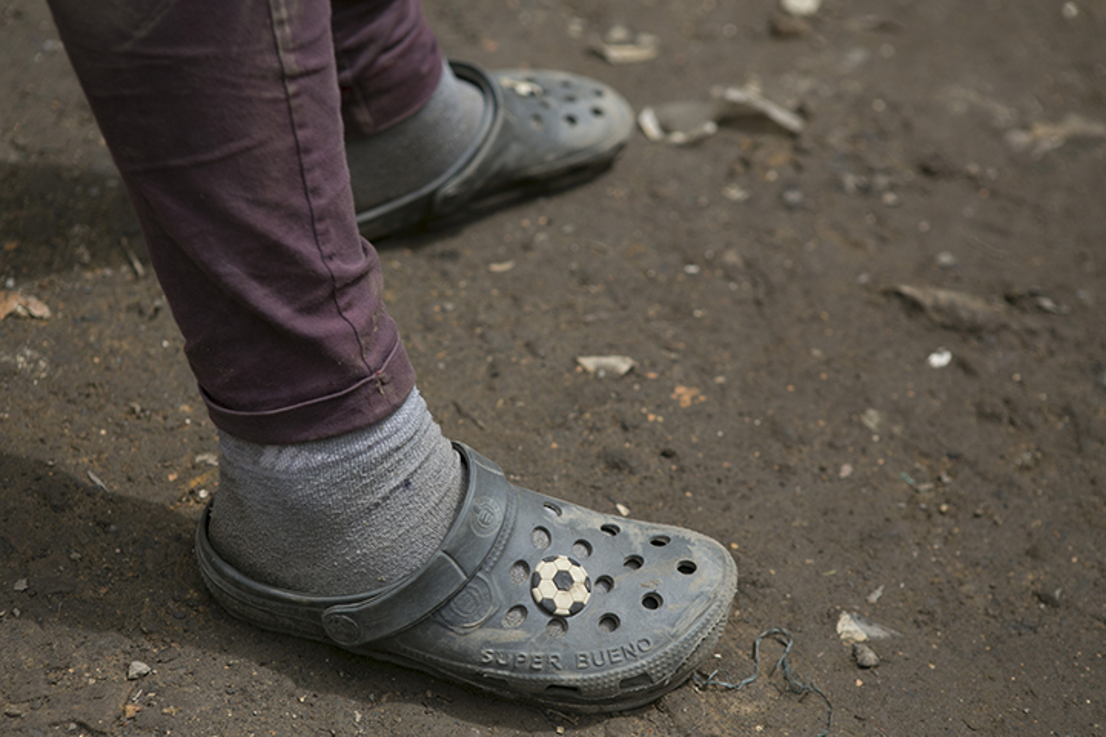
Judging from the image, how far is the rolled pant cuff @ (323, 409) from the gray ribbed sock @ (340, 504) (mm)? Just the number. 51
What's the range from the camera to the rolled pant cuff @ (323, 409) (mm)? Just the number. 491
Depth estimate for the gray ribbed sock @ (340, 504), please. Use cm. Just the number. 52.0
